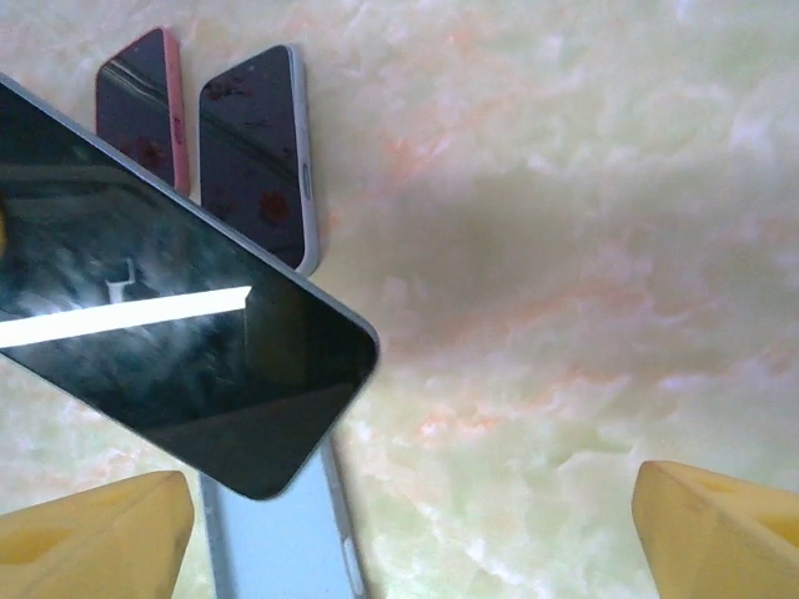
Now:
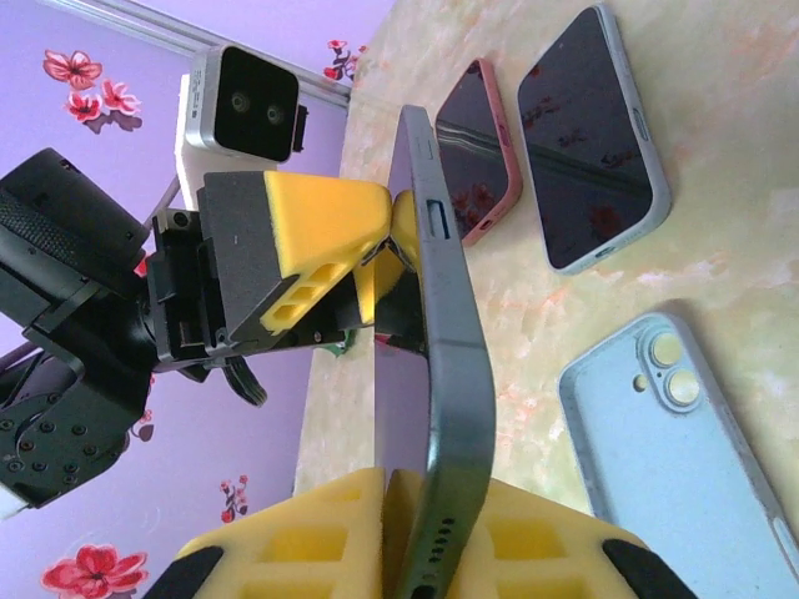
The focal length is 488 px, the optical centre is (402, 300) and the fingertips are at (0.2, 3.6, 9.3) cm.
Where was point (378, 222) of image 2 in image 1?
out of view
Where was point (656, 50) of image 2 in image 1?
[331, 117]
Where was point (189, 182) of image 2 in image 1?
out of view
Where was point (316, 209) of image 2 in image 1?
out of view
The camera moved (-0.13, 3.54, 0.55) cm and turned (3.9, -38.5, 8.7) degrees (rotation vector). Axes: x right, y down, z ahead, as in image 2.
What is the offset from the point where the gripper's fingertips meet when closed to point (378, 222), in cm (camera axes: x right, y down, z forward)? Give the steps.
Match in image 1: out of view, so can't triangulate
Estimated depth ≈ 15.4 cm
Right of the camera = (x − centre x) × depth ÷ focal length = (378 − 402) × 15.4 ÷ 488 = -0.8 cm
Down from the camera = (y − centre y) × depth ÷ focal length = (222 − 300) × 15.4 ÷ 488 = -2.5 cm
Offset = (right, down, depth) − fingertips = (-0.8, -2.5, 15.4) − (0.2, 3.6, 9.3) = (-1.0, -6.1, 6.1) cm
Between the fingers? no
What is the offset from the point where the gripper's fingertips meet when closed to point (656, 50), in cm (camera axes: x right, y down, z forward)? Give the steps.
Match in image 1: (331, 117)
Lens distortion: small
With the camera's turn undone = (331, 117) rotated by (-3.9, 38.5, -8.7) degrees = (652, 122)
Parallax in y = 122 − 50 = 72 px
Pixels from centre = 122 − 300 = -178 px
Depth = (focal length × move down − pixels from centre × move ahead) ÷ parallax = (488 × 3.54 − (-178) × 0.55) ÷ 72 = (1727.52 − (-97.9)) ÷ 72 = 1825.42 ÷ 72 = 25.4 cm
Right of the camera ≈ 13.4 cm
Down from the camera ≈ -13.2 cm
Offset = (right, down, depth) − fingertips = (13.4, -13.2, 25.4) − (0.2, 3.6, 9.3) = (13.2, -16.8, 16.1) cm
Between the fingers? no
